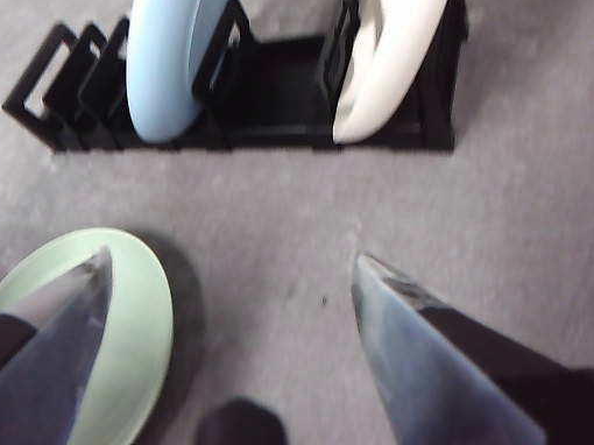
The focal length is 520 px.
Which vertical direction in the frame gets the rack near column 283, row 107 over to the light blue plate near column 183, row 13? -> up
Relative to the rack near column 283, row 107, is the cream-white plate near column 410, row 4 on the left or the right in the image? -> right
To place the cream-white plate near column 410, row 4 at the light blue plate near column 183, row 13, which direction across the image would it travel, left or right? -> left
camera-relative depth of the rack near column 283, row 107 versus the cream-white plate near column 410, row 4: farther or closer? -> farther
To be placed on the cream-white plate near column 410, row 4, does the rack near column 283, row 107 have to go down or up in the frame? -> up
